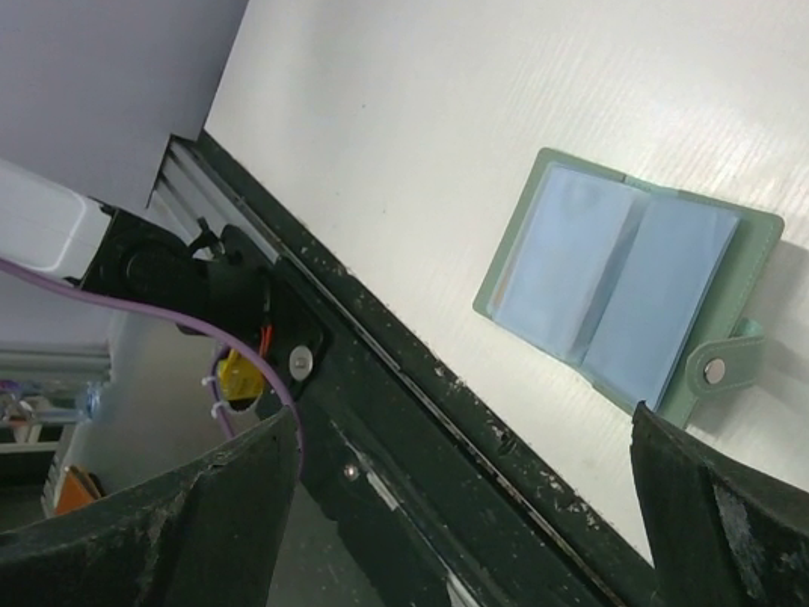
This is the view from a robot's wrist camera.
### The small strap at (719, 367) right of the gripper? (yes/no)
Yes.

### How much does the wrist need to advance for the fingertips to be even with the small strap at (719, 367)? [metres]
0.056 metres.

